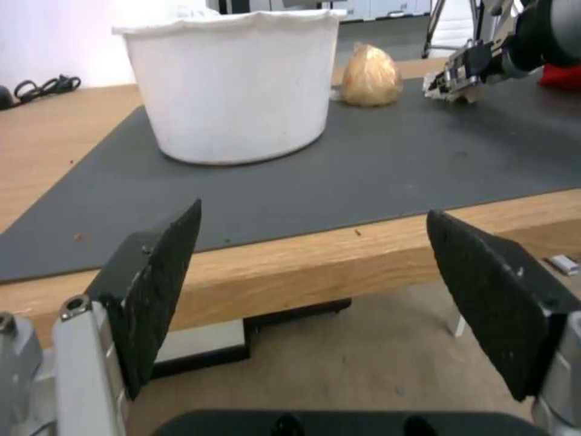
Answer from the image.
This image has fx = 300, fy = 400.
Q: If you stretched a string from pixel (267, 378) straight to pixel (97, 182), how long would it be? Reply in plain English.
A: I'd say 0.904 m.
Q: Work out how far pixel (314, 289) is from pixel (512, 99). Reply in plain English.
A: It's about 0.410 m.
Q: Which object lies further away from the lens, pixel (314, 289) or pixel (97, 182)? Reply in plain English.
A: pixel (97, 182)
Q: Measure how far pixel (388, 351) and pixel (284, 160) are from each other. Reply in plain English.
A: 0.990 m or so.
Q: Report the depth value at pixel (284, 160). Reply in plain English.
A: The camera is 0.284 m from pixel (284, 160).
Q: farther from camera: pixel (267, 378) or pixel (512, 99)? Reply in plain English.
A: That's pixel (267, 378).
